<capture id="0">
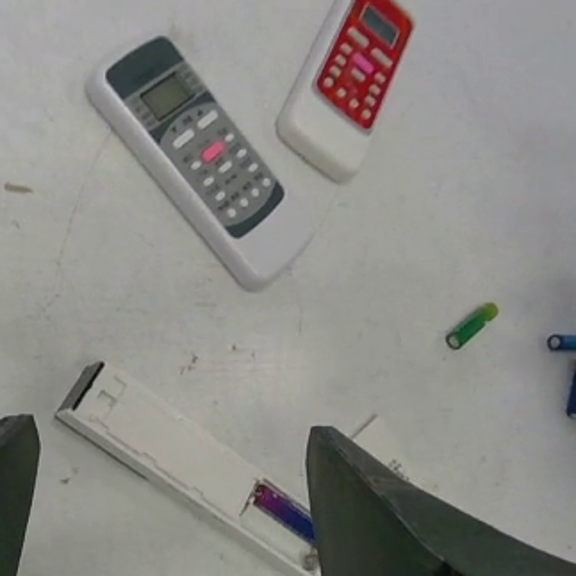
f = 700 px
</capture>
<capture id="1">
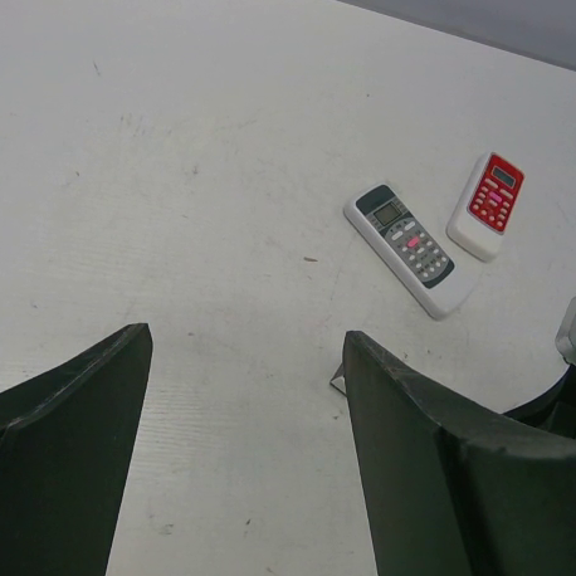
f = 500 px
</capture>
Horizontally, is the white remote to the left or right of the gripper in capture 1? right
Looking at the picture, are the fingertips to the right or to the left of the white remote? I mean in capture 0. right
